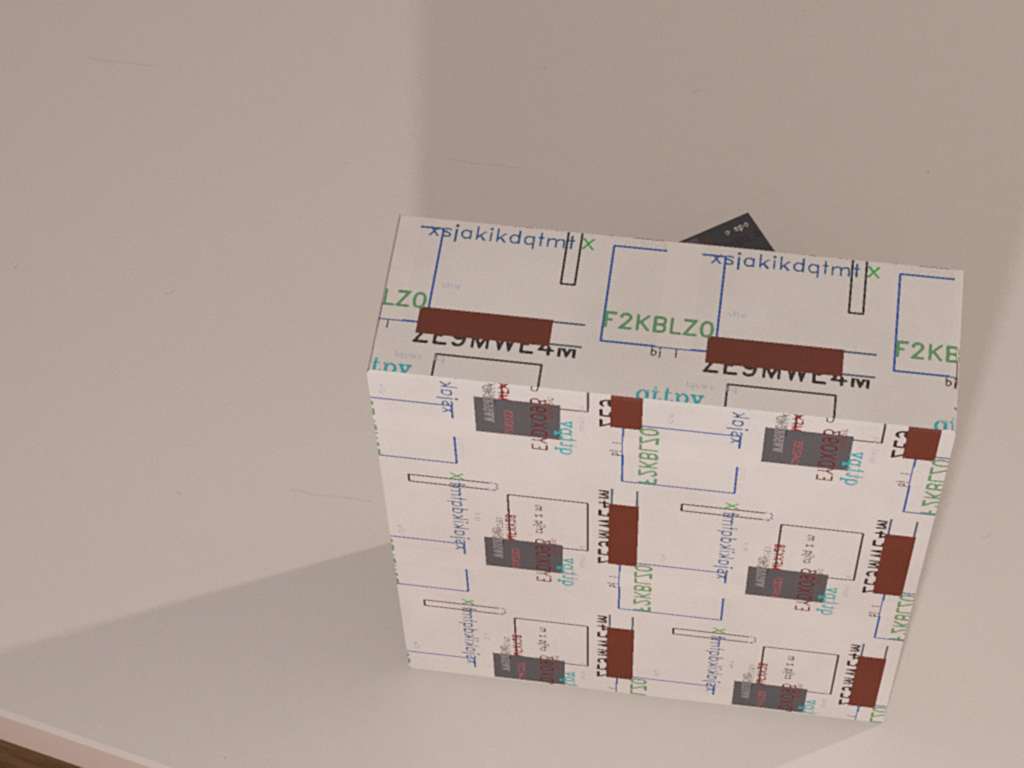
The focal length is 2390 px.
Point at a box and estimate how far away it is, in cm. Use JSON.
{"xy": [661, 461], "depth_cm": 74.9}
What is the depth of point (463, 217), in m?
1.018
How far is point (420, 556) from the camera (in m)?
0.826
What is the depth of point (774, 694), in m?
0.879
